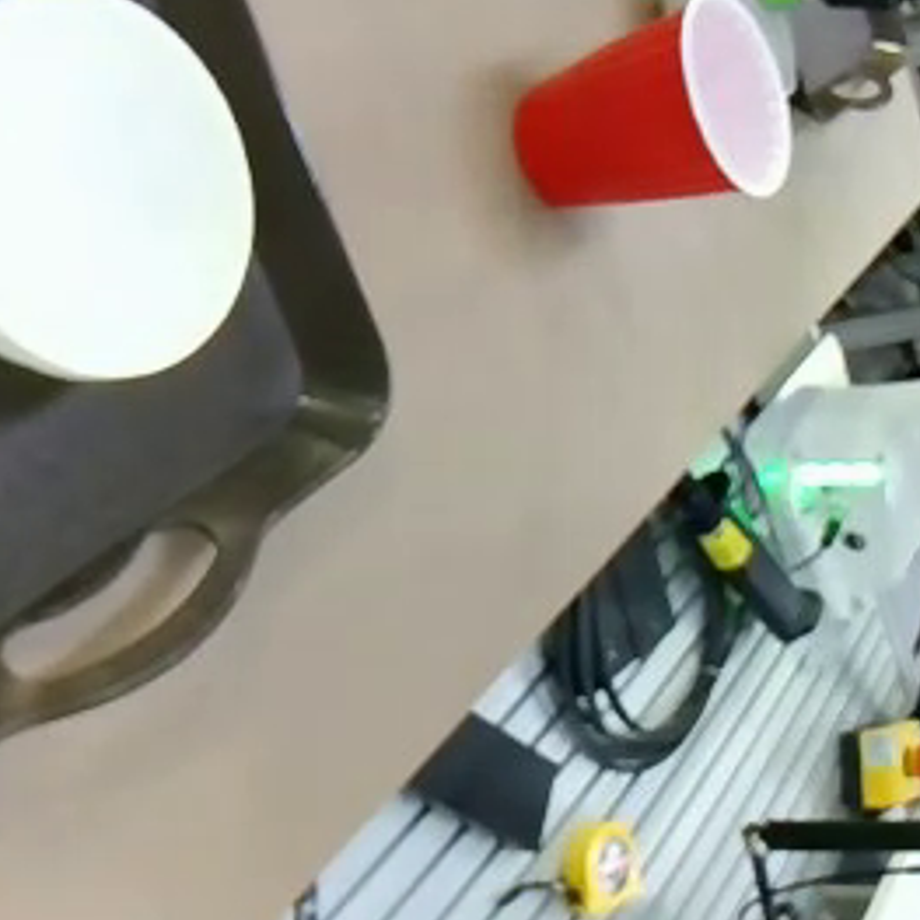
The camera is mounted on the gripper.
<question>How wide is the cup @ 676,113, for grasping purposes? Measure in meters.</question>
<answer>Approximately 0.079 m.</answer>
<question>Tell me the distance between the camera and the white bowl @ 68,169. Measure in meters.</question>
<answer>Approximately 0.320 m.</answer>
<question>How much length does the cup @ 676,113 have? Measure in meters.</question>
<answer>Approximately 0.127 m.</answer>
